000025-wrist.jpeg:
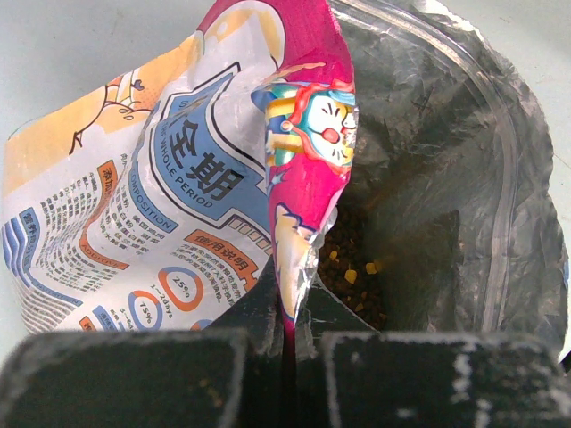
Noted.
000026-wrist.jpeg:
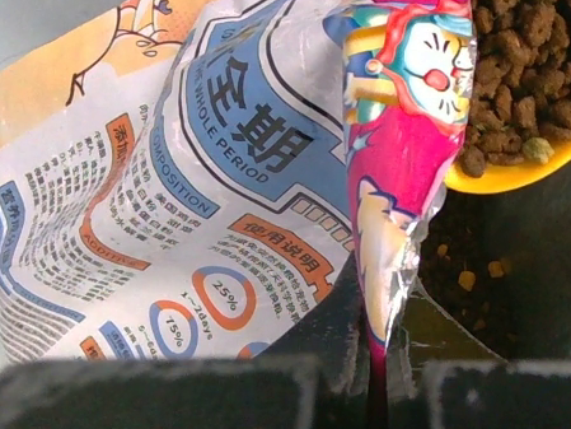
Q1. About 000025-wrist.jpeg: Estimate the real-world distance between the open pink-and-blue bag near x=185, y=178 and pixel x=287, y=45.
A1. 0.059 m.

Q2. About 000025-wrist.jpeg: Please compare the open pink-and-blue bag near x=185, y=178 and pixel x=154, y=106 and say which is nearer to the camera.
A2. The open pink-and-blue bag near x=185, y=178.

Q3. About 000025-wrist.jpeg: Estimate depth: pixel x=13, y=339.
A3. 0.404 m.

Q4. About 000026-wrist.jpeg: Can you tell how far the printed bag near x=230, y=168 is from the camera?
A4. 0.148 m.

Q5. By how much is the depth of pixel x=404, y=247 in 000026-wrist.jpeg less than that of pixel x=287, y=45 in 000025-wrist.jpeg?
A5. 0.039 m.

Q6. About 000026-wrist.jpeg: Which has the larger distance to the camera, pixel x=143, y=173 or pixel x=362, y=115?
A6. Pixel x=143, y=173.

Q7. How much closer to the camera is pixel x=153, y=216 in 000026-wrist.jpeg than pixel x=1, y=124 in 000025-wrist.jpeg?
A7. 0.227 m.

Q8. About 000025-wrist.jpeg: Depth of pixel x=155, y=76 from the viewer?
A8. 0.170 m.

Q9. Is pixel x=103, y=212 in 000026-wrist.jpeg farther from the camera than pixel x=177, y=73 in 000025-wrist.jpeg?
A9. Yes.

